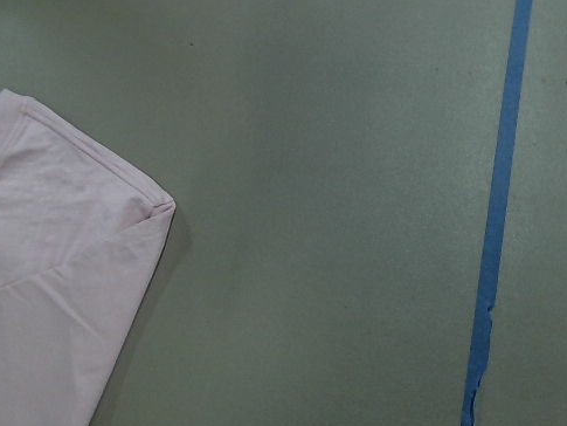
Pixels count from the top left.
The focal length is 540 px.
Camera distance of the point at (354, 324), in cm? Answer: 30.3
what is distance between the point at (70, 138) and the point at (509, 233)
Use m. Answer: 0.286
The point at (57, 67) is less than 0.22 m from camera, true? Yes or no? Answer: No
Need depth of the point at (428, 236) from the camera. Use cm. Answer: 31.4
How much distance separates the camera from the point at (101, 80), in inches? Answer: 15.1
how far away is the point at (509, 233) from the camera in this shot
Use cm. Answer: 30.8
